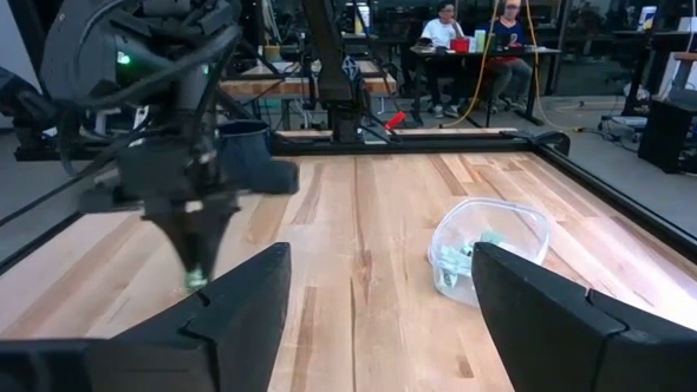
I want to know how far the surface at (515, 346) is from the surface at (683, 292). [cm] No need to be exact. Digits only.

40

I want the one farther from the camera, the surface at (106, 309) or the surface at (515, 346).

surface at (106, 309)

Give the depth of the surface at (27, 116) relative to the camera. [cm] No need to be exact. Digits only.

72

